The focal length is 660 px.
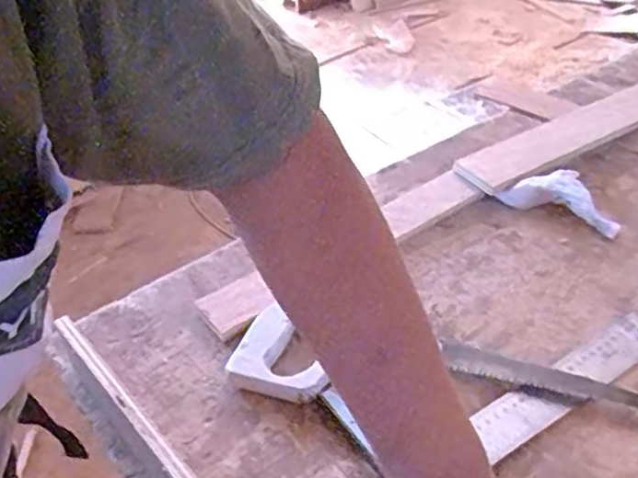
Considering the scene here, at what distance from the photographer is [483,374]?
0.553m

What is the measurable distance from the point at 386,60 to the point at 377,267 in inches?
101.21

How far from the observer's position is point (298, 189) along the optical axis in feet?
1.185

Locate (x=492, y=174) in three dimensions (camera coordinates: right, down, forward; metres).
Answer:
(0.198, -0.074, 0.754)

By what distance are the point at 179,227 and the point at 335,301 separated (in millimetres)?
1717

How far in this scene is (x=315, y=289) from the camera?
36.8cm

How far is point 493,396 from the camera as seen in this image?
0.542 meters

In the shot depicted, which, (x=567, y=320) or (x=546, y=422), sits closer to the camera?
(x=546, y=422)

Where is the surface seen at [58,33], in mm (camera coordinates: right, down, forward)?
(-105, -83, 263)

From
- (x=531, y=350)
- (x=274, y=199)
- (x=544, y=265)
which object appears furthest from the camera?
(x=544, y=265)

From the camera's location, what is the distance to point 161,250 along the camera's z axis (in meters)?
1.998

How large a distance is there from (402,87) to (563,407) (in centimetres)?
229.1

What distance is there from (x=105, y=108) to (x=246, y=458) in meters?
0.312

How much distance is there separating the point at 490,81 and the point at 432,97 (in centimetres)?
38.7

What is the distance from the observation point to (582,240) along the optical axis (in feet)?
2.310

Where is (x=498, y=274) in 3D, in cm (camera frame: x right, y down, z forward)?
(18.1, 3.6, 66.5)

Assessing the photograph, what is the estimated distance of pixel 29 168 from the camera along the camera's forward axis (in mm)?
279

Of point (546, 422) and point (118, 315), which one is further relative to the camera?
point (118, 315)

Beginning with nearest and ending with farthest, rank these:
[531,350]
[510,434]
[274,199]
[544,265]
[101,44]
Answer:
[101,44]
[274,199]
[510,434]
[531,350]
[544,265]

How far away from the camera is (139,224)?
79.28 inches

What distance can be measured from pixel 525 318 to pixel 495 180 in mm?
191

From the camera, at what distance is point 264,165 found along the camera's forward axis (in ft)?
1.158

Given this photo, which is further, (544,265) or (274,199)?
(544,265)
